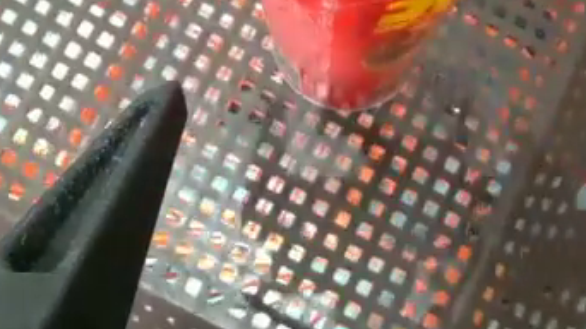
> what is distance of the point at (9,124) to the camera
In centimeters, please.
Around 25.9 cm
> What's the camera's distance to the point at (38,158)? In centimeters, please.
Around 25.9 cm
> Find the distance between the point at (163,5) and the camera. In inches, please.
Around 10.2 in
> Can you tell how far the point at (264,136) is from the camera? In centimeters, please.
Around 25.3 cm
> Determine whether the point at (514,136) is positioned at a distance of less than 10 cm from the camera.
No
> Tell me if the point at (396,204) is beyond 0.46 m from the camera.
No
